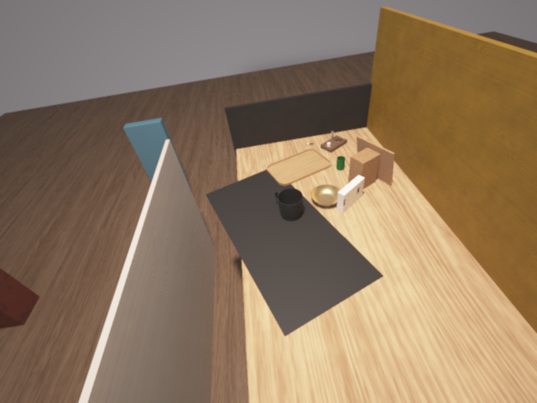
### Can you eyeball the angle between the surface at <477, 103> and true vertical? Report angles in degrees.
0

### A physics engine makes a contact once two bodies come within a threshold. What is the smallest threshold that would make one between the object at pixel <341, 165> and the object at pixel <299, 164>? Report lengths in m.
0.03

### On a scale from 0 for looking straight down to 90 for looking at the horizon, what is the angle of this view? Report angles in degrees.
48

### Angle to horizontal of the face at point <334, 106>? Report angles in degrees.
90

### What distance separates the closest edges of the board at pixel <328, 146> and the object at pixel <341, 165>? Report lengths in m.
0.11

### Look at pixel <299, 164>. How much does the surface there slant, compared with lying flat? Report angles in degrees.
0

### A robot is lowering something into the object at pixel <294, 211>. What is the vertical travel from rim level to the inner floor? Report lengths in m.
0.08

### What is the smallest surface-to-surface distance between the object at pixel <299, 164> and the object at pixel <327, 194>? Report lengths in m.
0.11

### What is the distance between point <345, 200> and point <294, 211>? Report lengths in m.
0.19

